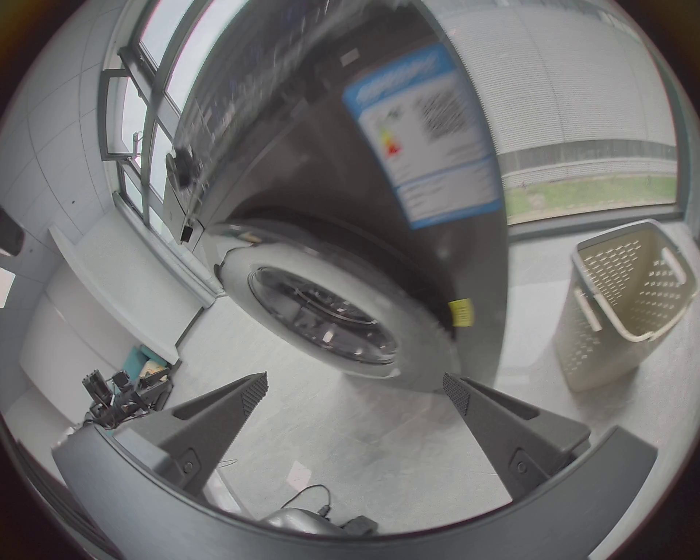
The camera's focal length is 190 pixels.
Q1. Please tell me the depth of the spot at [470, 291] as seen from the camera. (in centimeters) A rough figure will do.
A1. roughly 17 centimetres

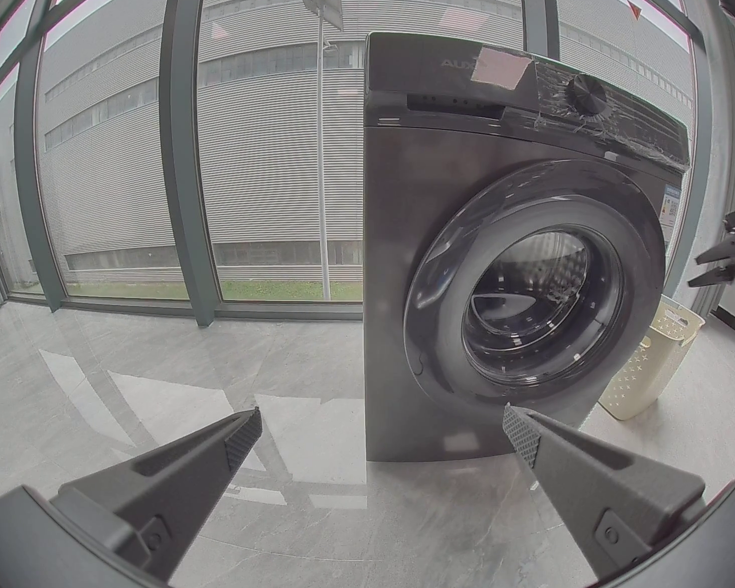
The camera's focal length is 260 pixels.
Q2. Please tell me the depth of the spot at [374, 90] as seen from the camera. (in centimeters) A rough figure will do.
A2. roughly 24 centimetres

